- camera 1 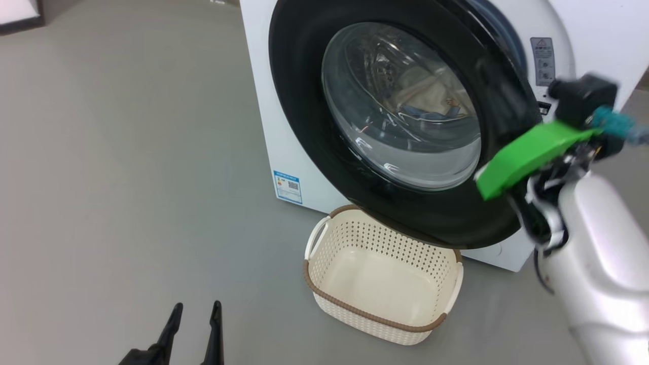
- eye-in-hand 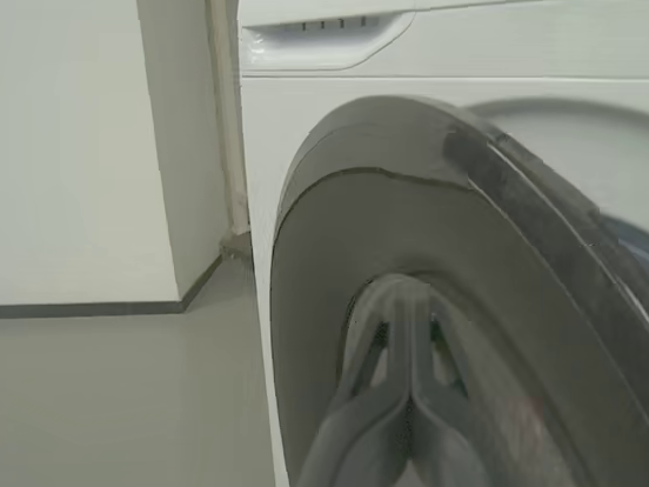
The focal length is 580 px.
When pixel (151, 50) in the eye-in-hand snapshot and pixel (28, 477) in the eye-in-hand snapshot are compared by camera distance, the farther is pixel (151, 50) in the eye-in-hand snapshot.
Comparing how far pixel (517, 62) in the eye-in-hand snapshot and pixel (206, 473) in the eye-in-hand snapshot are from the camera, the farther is pixel (206, 473) in the eye-in-hand snapshot.
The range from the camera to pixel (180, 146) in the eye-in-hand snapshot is 1.68 meters.
